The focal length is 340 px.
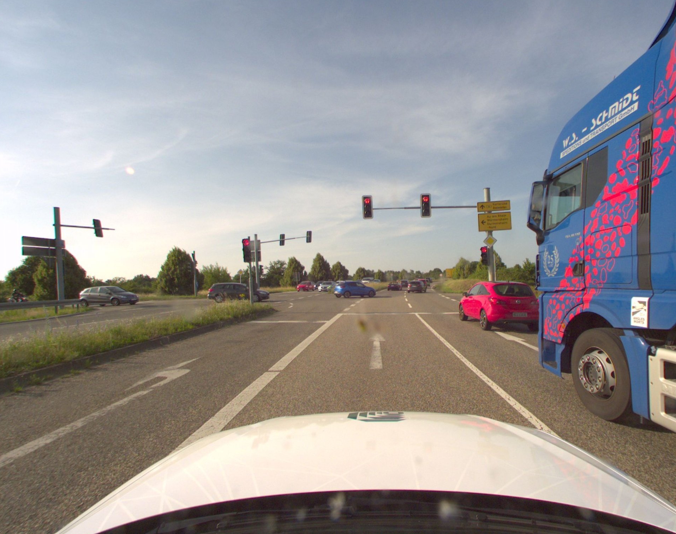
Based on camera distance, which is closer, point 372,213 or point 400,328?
point 400,328

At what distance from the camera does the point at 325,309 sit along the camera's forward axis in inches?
749

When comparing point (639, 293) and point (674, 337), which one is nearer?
point (639, 293)

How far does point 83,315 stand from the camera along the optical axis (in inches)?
734

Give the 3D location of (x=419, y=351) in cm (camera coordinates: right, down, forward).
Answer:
(177, 179, 715)

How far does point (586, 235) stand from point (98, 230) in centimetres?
3435

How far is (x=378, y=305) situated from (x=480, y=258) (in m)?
41.9

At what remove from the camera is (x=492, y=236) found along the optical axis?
67.1 ft

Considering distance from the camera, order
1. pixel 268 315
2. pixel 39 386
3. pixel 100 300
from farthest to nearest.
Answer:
pixel 100 300
pixel 268 315
pixel 39 386

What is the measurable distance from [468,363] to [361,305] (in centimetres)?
1477

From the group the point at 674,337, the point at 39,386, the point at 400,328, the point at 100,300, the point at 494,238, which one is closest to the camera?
the point at 674,337

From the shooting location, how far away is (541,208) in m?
4.77

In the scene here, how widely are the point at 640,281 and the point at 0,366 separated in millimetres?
8655

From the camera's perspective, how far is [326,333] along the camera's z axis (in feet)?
33.1

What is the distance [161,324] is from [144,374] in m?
4.69

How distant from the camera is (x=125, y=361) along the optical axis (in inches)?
281

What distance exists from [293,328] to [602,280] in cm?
922

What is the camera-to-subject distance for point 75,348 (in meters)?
7.18

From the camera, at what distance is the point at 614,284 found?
3.21 m

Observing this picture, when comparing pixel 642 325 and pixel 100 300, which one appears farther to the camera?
pixel 100 300

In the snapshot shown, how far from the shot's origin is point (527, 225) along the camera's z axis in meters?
4.74

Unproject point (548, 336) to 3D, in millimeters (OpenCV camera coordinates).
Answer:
(2908, 952, 4424)

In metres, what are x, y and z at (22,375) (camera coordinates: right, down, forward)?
(-4.86, 1.68, 5.77)
